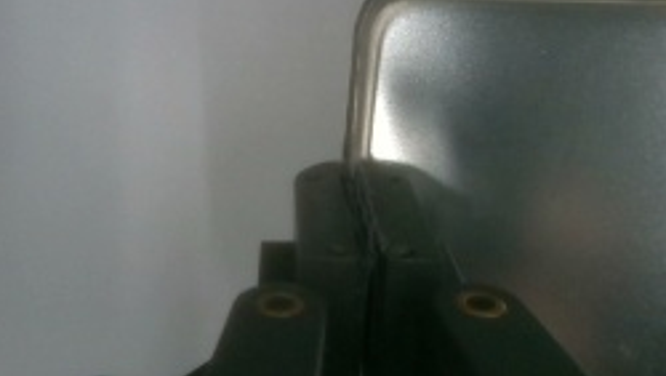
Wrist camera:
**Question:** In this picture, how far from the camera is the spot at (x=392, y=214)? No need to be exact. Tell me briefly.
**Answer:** Looks like 9cm.

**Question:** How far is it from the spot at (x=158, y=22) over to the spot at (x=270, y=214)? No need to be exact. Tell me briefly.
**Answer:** Close to 7cm.

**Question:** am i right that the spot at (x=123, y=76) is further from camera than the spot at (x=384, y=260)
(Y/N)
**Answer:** Y

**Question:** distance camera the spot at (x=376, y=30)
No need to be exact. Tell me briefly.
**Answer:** Approximately 13cm.

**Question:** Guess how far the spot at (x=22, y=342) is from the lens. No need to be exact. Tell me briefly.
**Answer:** Maybe 15cm.

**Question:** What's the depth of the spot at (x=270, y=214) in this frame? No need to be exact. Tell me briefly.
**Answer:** Roughly 17cm from the viewpoint.

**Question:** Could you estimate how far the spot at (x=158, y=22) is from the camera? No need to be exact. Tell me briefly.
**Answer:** Around 18cm.

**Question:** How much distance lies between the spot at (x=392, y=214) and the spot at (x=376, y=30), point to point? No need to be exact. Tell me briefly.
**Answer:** My estimate is 5cm.

